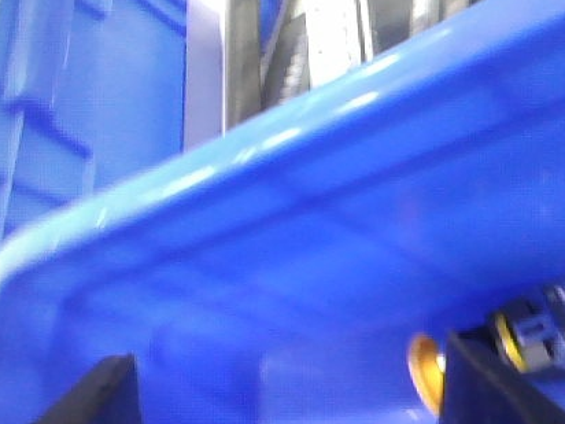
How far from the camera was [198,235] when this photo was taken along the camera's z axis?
9.36 inches

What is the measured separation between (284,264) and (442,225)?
0.062 m

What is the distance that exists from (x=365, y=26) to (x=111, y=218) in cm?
25.3

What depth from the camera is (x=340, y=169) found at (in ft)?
0.662

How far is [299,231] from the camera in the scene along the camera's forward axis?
0.778ft

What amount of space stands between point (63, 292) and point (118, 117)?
0.605 feet

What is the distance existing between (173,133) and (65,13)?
0.107m

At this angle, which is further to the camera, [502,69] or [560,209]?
[560,209]

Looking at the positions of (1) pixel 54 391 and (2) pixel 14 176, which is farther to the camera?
(2) pixel 14 176

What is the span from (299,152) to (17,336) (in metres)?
0.145

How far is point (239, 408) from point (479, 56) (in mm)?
244

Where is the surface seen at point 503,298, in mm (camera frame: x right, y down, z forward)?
(95, 37, 291)

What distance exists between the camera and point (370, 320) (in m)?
0.324

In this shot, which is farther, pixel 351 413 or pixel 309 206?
pixel 351 413

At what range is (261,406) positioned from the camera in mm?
359

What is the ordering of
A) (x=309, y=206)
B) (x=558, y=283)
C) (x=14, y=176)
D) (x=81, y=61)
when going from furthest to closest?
(x=81, y=61) > (x=14, y=176) > (x=558, y=283) > (x=309, y=206)

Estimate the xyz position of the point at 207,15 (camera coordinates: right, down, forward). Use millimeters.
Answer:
(-56, -146, 504)

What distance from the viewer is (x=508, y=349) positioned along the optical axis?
0.257 metres

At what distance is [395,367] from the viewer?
0.321 m

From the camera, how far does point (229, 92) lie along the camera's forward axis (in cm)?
46.2

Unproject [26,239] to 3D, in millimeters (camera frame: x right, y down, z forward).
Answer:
(-99, 11, 261)

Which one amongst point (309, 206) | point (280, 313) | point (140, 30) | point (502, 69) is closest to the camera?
point (502, 69)

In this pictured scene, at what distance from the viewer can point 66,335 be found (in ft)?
0.918
